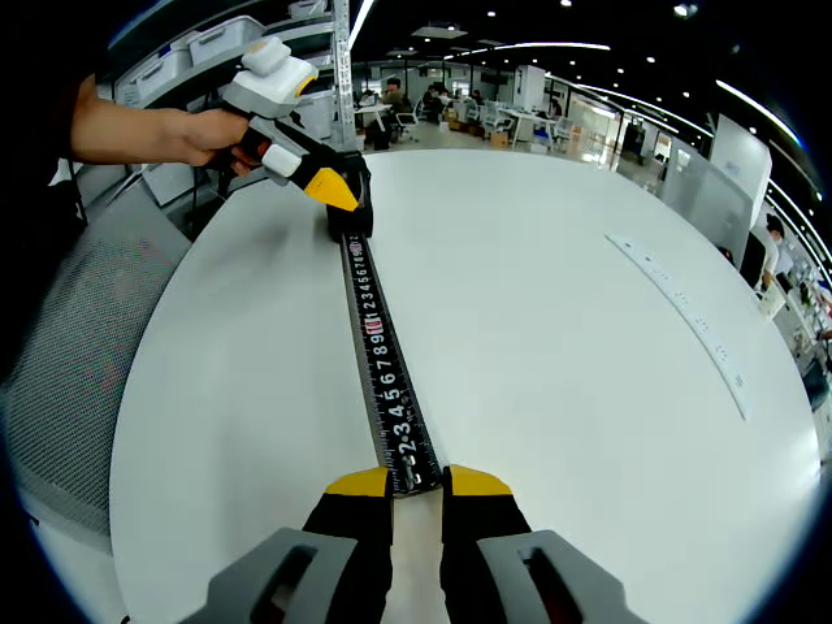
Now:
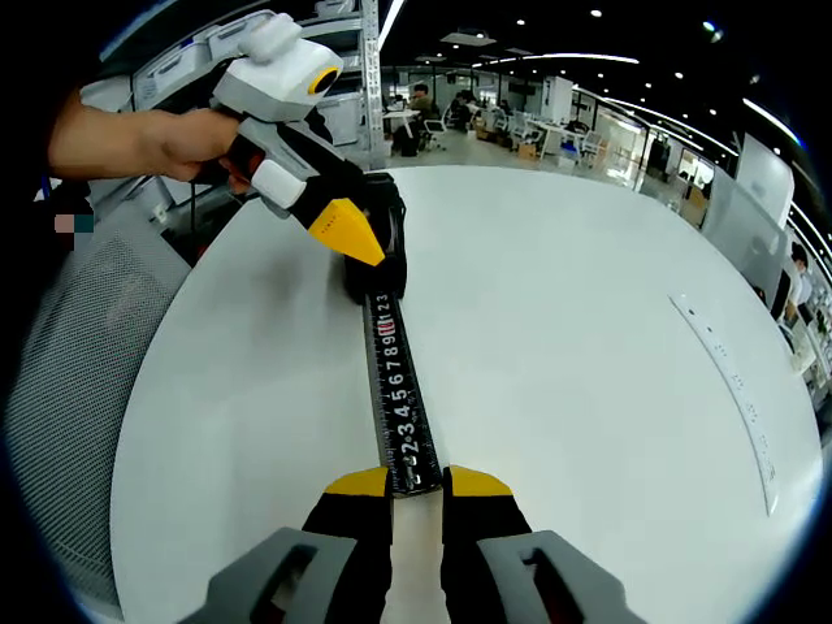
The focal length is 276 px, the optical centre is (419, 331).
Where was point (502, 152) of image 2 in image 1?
[474, 141]
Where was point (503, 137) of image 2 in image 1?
[476, 126]
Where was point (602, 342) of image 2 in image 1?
[528, 258]
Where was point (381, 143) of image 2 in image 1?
[353, 138]
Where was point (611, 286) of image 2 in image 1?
[543, 226]
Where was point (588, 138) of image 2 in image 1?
[560, 124]
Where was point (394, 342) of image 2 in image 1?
[360, 257]
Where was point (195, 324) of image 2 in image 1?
[202, 276]
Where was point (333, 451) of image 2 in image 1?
[314, 328]
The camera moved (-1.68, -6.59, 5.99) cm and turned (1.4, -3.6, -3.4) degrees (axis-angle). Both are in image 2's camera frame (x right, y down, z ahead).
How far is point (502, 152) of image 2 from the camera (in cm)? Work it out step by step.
Match in image 1: (474, 141)
Lens distortion: too large to triangulate
Depth ≈ 358.4 cm
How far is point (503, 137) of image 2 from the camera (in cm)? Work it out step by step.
Match in image 1: (476, 126)
Lens distortion: too large to triangulate
Depth ≈ 376.4 cm
